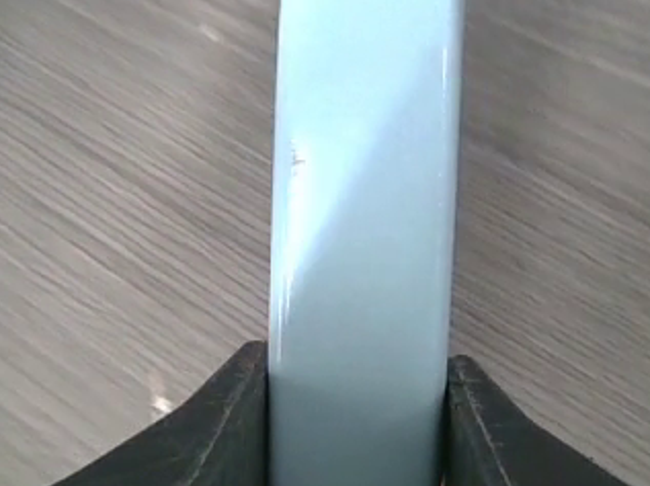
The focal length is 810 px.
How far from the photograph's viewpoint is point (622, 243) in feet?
0.700

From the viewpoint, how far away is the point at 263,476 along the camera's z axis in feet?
0.428

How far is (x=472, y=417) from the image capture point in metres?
0.108

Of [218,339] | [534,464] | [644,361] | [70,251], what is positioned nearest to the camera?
[534,464]

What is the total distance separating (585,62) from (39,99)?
0.189 m

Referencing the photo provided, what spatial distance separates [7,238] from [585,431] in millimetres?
211

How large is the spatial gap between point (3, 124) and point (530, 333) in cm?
20.4

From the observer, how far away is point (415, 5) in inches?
4.54

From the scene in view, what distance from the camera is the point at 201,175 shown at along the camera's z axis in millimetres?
267

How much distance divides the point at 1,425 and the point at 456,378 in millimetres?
220

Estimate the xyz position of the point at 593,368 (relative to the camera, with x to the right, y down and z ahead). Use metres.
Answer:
(0.073, 0.034, 0.214)

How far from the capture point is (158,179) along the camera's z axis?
0.895 ft

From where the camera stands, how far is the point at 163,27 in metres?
0.276

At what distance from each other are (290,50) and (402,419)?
0.186 feet

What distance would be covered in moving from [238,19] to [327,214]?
16.4cm

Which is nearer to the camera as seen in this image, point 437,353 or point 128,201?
point 437,353

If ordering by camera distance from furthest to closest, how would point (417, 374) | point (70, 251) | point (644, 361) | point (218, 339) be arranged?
point (70, 251) > point (218, 339) > point (644, 361) > point (417, 374)

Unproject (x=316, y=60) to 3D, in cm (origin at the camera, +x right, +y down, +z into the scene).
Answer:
(-0.1, -2.6, 11.8)

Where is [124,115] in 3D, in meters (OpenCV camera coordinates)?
(-0.068, -0.043, 0.280)

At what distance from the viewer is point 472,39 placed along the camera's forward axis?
234 millimetres

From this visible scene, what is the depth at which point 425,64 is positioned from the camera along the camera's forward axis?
116mm

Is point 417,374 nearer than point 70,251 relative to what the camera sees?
Yes

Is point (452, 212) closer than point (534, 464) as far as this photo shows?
No
